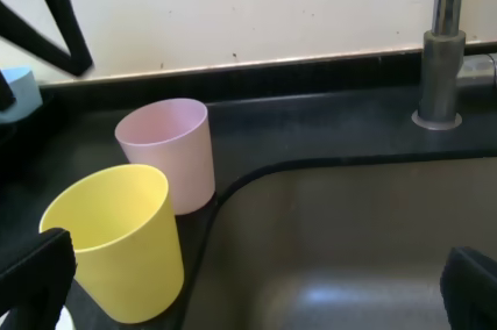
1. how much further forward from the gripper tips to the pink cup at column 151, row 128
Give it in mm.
about 227 millimeters
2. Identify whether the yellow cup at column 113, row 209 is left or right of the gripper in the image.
left
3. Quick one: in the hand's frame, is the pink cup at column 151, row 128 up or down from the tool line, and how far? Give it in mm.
down 88 millimeters
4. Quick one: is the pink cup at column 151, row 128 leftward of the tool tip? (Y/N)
Y
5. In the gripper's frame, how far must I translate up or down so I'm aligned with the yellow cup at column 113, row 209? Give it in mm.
down 104 millimeters
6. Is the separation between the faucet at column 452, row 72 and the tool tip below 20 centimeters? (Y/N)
N
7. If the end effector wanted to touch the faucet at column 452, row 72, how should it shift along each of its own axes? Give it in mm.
right 184 millimeters, down 54 millimeters and forward 284 millimeters
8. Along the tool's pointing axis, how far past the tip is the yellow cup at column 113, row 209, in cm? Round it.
about 14 centimeters
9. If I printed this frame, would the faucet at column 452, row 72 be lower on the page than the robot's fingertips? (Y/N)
N
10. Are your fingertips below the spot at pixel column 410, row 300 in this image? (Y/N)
N
